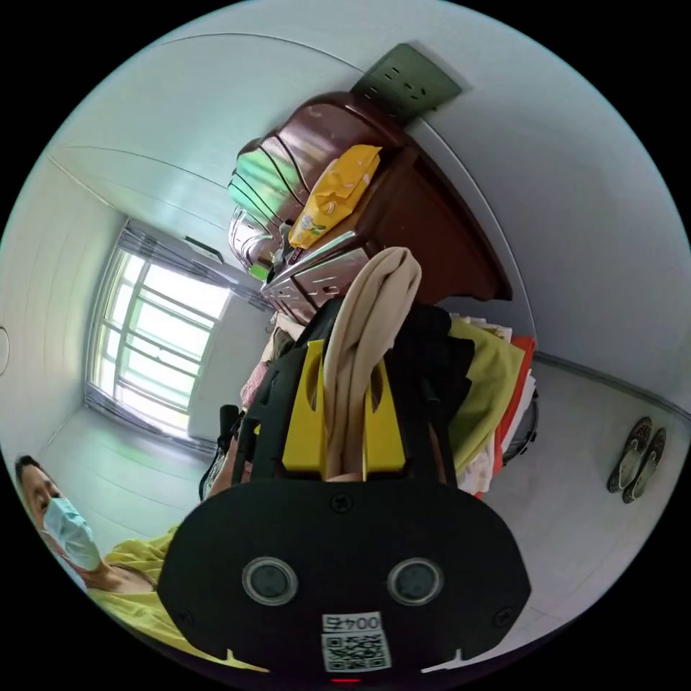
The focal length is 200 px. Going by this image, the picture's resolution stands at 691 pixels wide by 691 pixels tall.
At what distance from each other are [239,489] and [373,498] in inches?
1.52

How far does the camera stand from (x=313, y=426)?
0.234ft

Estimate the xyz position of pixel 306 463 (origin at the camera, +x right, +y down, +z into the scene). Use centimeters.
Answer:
(-1.3, 3.8, 5.9)

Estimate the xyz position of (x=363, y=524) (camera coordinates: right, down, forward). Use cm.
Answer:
(0.4, 4.4, 3.9)

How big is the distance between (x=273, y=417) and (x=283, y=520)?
4.0 cm

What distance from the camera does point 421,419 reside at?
0.073 meters

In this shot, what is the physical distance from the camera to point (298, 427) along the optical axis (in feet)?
0.231

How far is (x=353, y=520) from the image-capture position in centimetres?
4.0

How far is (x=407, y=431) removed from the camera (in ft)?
0.227

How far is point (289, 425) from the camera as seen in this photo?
0.232ft

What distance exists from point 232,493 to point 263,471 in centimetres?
1.3

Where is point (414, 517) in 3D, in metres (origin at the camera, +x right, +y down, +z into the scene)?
(0.018, 0.044, 0.040)

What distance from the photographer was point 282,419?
72 mm

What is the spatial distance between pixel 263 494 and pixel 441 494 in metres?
0.050

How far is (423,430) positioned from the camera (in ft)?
0.226

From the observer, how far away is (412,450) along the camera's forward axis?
2.47 inches
